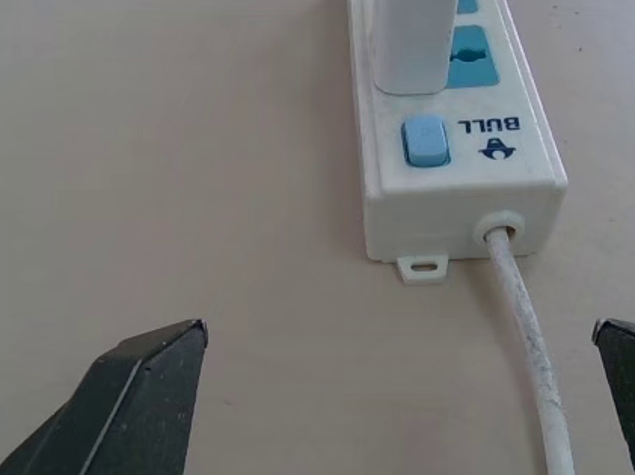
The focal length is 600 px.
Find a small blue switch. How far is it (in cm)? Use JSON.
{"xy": [423, 140], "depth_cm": 16.8}
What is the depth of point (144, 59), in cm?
25.0
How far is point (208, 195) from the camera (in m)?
0.21
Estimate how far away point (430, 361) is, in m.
0.17
